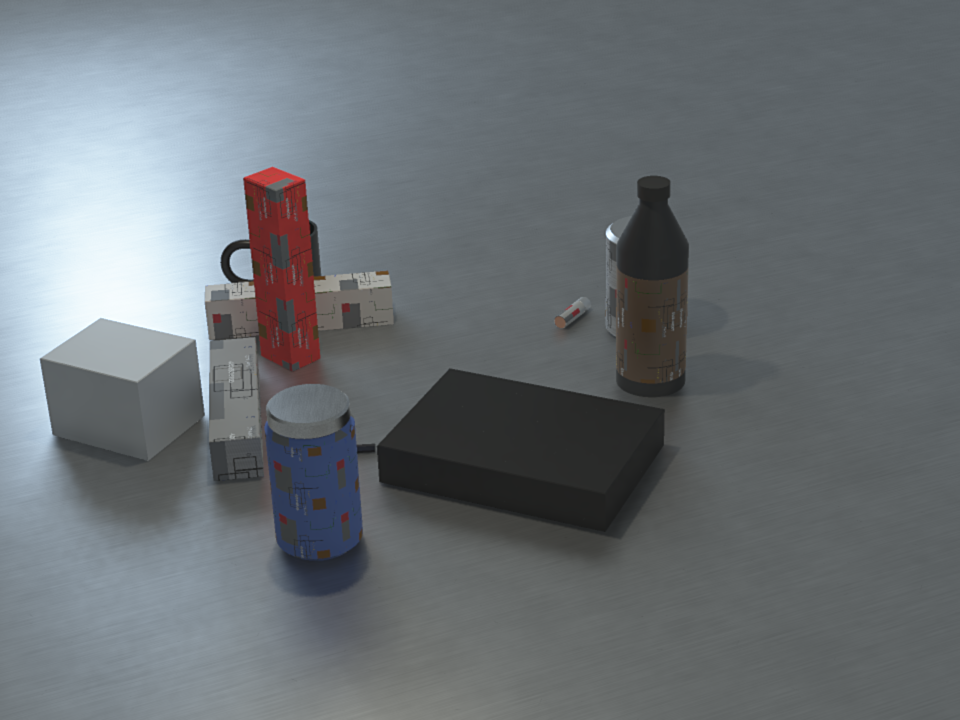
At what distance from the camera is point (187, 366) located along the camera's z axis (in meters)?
1.613

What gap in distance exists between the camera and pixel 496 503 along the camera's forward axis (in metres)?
1.500

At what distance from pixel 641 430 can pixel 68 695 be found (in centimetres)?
53.3

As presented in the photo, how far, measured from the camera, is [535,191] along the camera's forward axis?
6.884ft

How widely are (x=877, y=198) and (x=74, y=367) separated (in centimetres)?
96.6

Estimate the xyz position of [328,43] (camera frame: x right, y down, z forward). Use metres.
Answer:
(-0.223, -0.466, 2.607)

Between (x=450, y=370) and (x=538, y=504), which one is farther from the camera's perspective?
(x=450, y=370)

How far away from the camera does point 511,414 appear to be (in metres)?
1.565

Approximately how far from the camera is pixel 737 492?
1.513m

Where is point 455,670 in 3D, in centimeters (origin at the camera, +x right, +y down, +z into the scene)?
(-1.8, 23.0, 131.3)

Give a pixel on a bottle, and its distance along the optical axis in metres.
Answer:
[652, 296], 1.610 metres

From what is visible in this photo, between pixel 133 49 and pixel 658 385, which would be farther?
pixel 133 49

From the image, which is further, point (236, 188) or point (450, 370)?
point (236, 188)

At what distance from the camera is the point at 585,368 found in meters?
1.714

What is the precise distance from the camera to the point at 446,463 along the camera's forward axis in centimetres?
150.3

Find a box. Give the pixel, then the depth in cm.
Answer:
[235, 410], 158.0 cm

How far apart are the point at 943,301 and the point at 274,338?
68.2 centimetres

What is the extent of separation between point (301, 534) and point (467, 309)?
46.9cm

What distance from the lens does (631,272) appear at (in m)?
1.607
